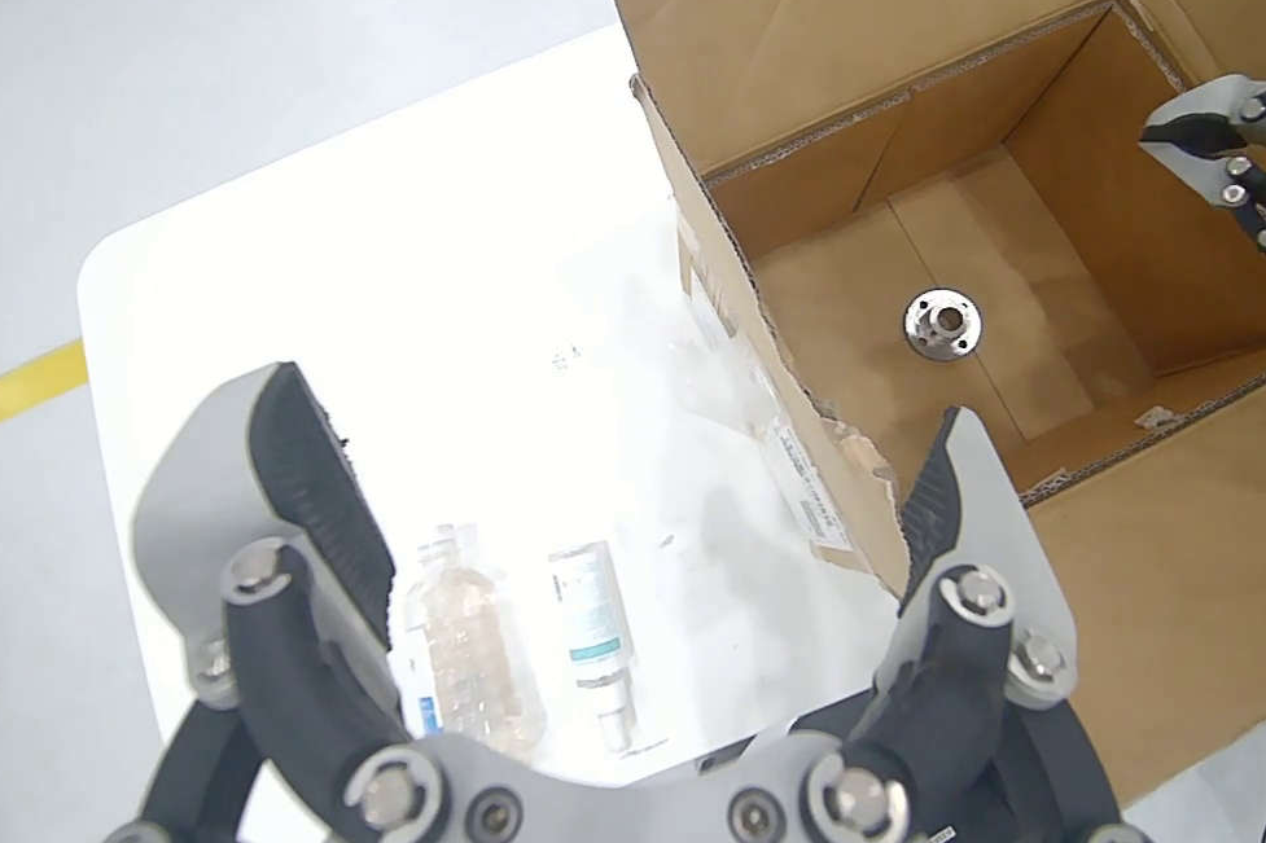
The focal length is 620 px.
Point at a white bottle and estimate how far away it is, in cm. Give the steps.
Pixel: (583, 574)
Edges: (577, 546), (621, 753)
Size in the image = sqrt((621 - 577)**2 + (753 - 546)**2) = 212 px
Real size ~ 14.5 cm
Distance = focal length * real size / size in the image = 620 * 14.5 / 212 = 42.4 cm
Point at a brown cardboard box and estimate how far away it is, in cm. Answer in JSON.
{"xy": [899, 75], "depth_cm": 35.0}
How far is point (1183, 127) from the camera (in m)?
0.267
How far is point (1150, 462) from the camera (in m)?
0.288
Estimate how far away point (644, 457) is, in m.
0.488
